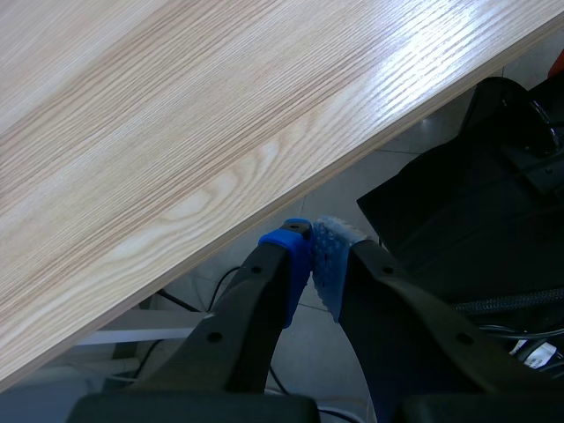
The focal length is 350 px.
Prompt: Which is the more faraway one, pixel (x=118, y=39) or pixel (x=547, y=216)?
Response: pixel (x=547, y=216)

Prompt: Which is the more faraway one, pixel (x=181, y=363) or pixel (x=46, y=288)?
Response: pixel (x=46, y=288)

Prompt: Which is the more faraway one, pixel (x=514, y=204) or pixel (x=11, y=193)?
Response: pixel (x=514, y=204)

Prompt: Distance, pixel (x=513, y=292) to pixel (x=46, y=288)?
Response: approximately 0.402 metres

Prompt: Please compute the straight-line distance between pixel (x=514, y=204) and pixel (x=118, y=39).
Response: approximately 0.406 metres

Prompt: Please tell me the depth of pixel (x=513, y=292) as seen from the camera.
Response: approximately 0.334 metres

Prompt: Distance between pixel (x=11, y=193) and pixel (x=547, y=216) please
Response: approximately 0.490 metres

